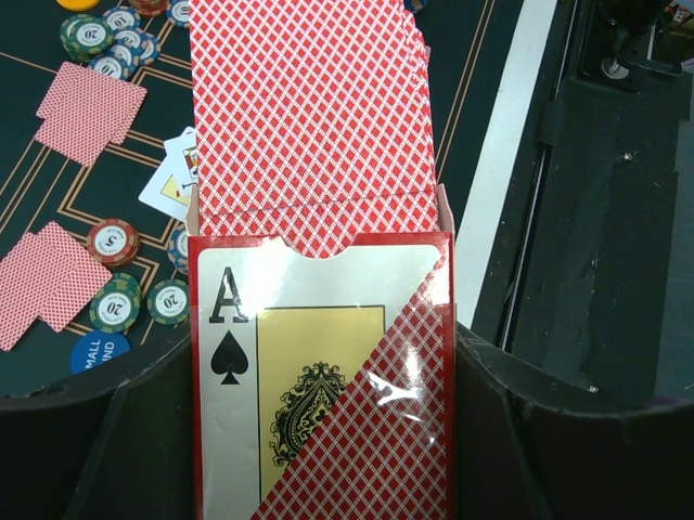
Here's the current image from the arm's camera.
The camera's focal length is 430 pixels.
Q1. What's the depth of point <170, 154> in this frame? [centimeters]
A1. Approx. 40.5 centimeters.

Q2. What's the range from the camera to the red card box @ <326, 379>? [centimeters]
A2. Approx. 10.1 centimeters.

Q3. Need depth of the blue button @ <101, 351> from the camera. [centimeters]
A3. Approx. 35.1 centimeters.

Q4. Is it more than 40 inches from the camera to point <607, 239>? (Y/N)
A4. N.

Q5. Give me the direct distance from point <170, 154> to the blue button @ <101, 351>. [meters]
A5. Approx. 0.189 meters.

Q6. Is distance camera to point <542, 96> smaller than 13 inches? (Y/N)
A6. N.

